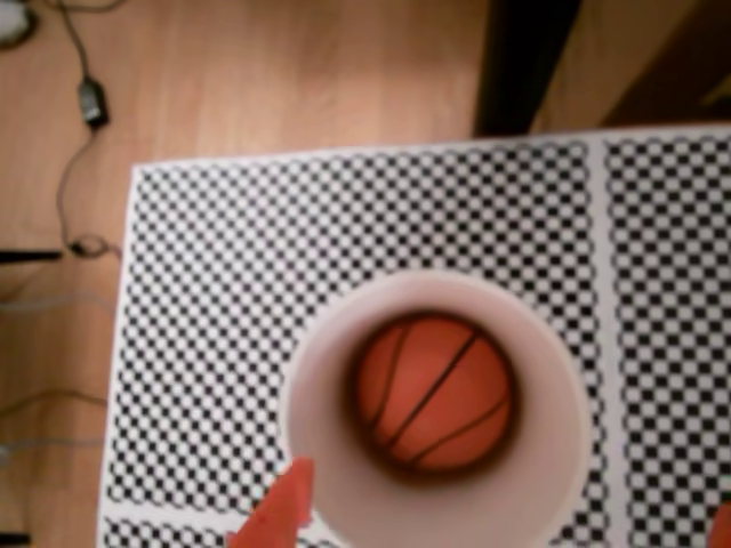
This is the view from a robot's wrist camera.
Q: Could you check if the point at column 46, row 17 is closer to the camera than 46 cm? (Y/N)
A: N.
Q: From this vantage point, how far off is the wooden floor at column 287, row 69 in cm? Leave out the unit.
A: 93.6
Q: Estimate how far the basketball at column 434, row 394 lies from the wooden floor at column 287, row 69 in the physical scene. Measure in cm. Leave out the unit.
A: 94.6
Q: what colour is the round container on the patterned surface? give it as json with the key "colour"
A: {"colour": "white"}
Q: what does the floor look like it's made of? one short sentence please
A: it looks like it's made of wood.
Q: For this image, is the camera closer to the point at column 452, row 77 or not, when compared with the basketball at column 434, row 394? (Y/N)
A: N.
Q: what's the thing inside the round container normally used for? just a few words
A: playing ball games
